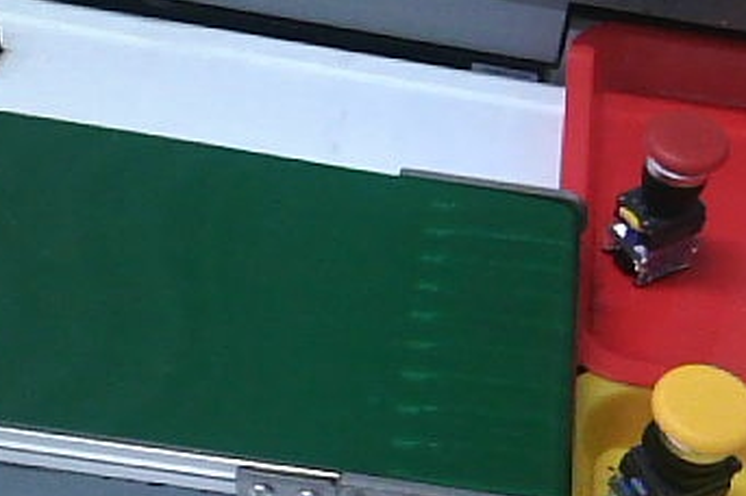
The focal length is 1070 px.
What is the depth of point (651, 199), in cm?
48.2
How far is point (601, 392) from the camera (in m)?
0.44
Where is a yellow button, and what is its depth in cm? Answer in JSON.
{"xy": [703, 403], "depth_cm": 37.5}
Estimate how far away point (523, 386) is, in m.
0.38
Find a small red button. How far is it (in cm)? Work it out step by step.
Pixel: (688, 142)
Edge pixels: (647, 144), (727, 144)
Size in the image = 727 - 647 = 80 px
True size ≈ 3.5 cm
Depth = focal length * true size / size in the image = 1070 * 3.5 / 80 = 46.8 cm
